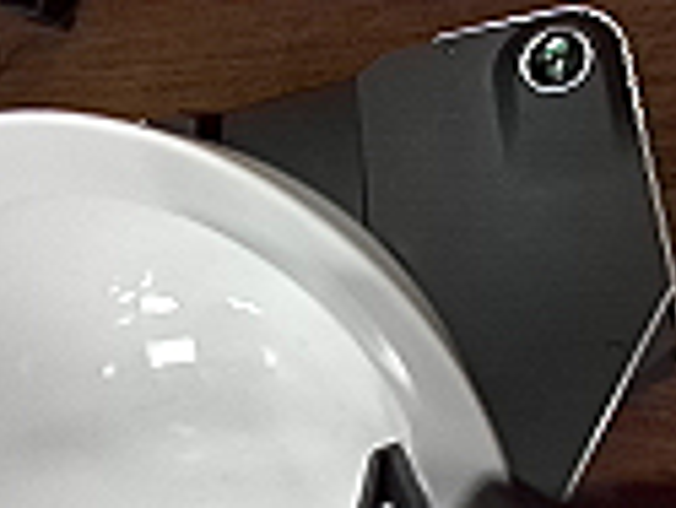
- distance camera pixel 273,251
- approximately 14.7 cm
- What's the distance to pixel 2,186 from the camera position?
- approximately 15.1 cm
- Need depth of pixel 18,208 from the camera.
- approximately 15.5 cm
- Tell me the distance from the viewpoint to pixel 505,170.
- approximately 39.5 cm
